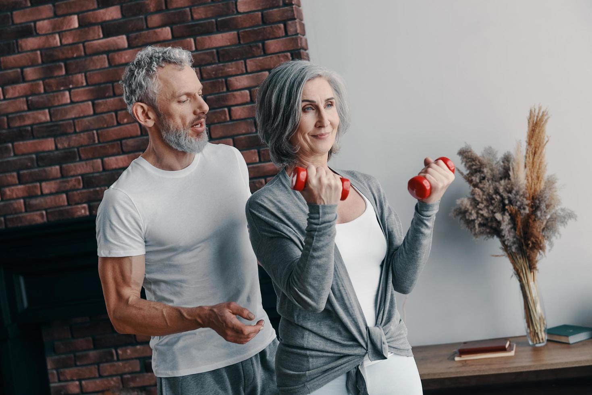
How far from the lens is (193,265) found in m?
1.63

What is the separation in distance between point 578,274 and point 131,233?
2032 millimetres

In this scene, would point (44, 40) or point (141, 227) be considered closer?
point (141, 227)

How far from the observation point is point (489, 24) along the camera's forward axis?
2607 mm

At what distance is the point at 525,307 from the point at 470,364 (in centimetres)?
36

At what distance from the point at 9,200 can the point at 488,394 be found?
8.24ft

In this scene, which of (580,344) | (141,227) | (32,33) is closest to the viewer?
(141,227)

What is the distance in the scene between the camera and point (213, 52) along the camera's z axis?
272 centimetres

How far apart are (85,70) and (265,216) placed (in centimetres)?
192

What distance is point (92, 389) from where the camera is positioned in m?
2.96

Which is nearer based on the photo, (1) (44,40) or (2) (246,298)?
(2) (246,298)

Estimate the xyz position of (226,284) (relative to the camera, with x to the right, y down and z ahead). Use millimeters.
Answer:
(-201, 252, 1665)

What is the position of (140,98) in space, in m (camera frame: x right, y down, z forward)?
(-0.45, -0.29, 1.67)

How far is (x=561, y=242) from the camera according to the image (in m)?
2.60

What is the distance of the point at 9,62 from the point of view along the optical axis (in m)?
2.91

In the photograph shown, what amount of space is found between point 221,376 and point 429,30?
6.01ft

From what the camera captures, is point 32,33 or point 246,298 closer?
point 246,298

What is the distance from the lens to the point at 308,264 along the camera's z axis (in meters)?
1.20

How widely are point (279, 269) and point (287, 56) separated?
1.60m

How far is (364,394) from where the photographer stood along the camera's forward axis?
51.2 inches

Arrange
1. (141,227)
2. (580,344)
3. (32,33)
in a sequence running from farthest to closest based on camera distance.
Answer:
1. (32,33)
2. (580,344)
3. (141,227)

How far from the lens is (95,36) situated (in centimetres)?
282

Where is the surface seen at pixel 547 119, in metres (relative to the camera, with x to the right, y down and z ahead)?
(1.08, -0.33, 2.45)
